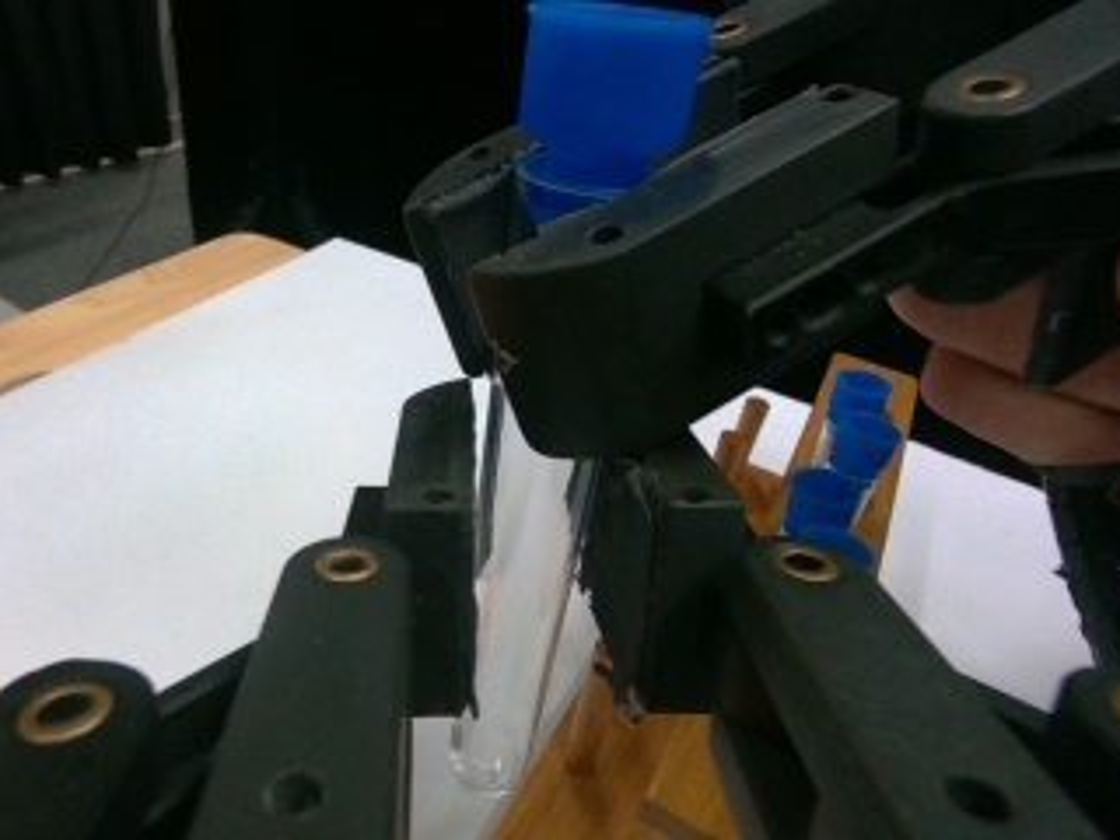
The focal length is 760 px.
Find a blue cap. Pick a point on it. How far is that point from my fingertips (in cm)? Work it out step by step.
Where the fingertips would meet: pixel (523, 471), depth ≈ 11.4 cm
Blue cap: pixel (614, 57), depth ≈ 6.5 cm
Ahead = object depth − fingertip depth = 6.5 − 11.4 = -4.9 cm
Right of the fingertips ≈ 0.4 cm
Down from the fingertips ≈ -3.9 cm
Distance = √(ahead² + right² + down²) = √((-4.9)² + 0.4² + (-3.9)²) = 6.3 cm
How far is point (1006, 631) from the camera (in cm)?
32.6
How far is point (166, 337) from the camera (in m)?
0.44
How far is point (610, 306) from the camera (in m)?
0.07
